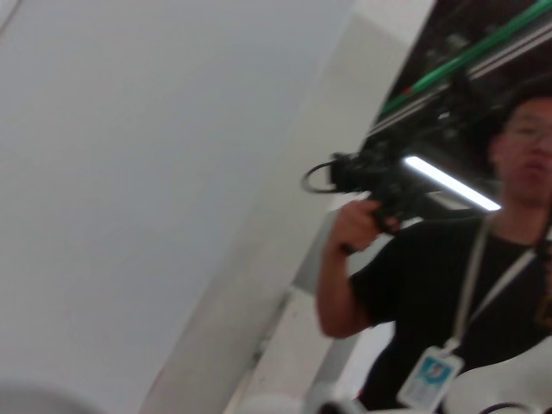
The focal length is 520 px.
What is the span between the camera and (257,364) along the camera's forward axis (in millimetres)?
1406

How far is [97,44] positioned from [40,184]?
0.612 ft

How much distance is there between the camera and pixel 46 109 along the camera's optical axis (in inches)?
25.43

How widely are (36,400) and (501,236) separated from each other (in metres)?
0.72

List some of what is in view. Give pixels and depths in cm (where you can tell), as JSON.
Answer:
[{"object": "strip light", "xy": [450, 183]}, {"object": "badge", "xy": [429, 377]}, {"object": "man", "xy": [483, 285], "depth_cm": 83.5}]

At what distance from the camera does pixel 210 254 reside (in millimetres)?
679

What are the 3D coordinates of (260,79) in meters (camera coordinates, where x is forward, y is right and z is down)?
(0.696, -0.014, -0.172)

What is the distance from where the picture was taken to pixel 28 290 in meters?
0.64

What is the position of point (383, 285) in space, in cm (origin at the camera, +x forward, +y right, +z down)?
(95.4, 20.5, 13.8)

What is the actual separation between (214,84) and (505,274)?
53.1cm

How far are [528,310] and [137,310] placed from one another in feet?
1.85

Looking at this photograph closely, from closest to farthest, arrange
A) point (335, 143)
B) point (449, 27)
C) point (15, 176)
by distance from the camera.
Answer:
point (15, 176) → point (335, 143) → point (449, 27)

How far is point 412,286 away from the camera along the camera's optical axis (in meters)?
0.90

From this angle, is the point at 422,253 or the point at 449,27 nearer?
the point at 422,253

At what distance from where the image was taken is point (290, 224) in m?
1.42

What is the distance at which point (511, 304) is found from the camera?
800 mm

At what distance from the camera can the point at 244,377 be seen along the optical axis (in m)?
1.40

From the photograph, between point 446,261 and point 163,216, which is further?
point 446,261
